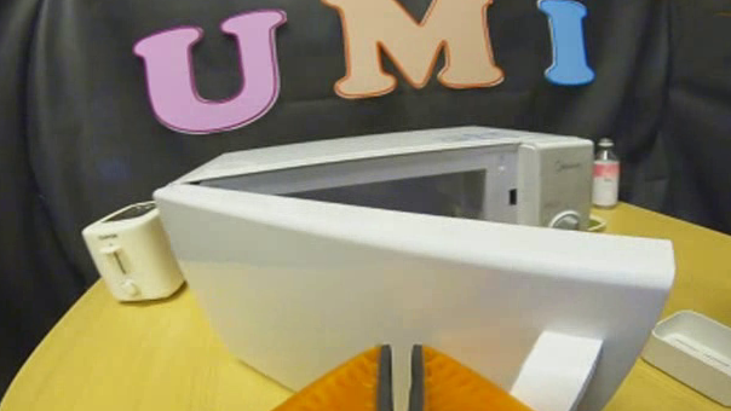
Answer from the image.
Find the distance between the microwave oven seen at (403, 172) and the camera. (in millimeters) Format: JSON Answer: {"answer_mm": 341}
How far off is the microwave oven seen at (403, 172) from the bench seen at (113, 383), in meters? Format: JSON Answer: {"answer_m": 0.427}
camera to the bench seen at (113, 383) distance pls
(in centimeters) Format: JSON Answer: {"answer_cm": 33.2}
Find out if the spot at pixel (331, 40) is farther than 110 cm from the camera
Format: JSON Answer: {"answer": false}
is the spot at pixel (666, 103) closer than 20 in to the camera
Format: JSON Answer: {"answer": false}
